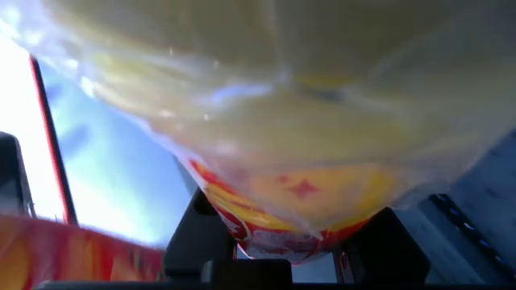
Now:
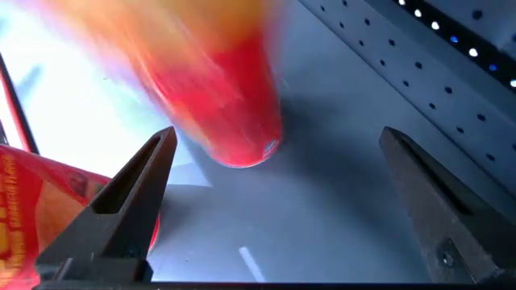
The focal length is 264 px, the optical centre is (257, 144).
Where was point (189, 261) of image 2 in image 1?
out of view
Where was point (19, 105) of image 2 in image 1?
[61, 161]
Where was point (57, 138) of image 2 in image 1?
[90, 197]
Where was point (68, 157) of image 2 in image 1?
[99, 215]
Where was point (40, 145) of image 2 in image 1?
[75, 201]
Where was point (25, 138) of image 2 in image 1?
[62, 194]
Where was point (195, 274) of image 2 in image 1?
out of view
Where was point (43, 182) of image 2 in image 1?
[113, 256]
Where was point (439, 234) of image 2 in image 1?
on the gripper
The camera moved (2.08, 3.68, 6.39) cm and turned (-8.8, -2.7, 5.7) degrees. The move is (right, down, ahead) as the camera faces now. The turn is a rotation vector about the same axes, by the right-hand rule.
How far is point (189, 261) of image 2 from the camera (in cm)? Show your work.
In image 1: out of view, so can't triangulate
Estimated depth ≈ 19.8 cm
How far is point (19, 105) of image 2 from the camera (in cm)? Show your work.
In image 1: (61, 161)
Lens distortion: small
With the camera's turn undone = (61, 161) rotated by (8.8, 2.7, -5.7) degrees = (81, 139)
Parallax in x = 81 − 19 = 62 px
Pixels from centre = 81 − 257 = -176 px
Depth = (focal length × move right − pixels from centre × move ahead) / parallax = (264 × 2.08 − (-176) × 6.39) / 62 = (549.12 − (-1124.64)) / 62 = 1673.76 / 62 = 27.0 cm
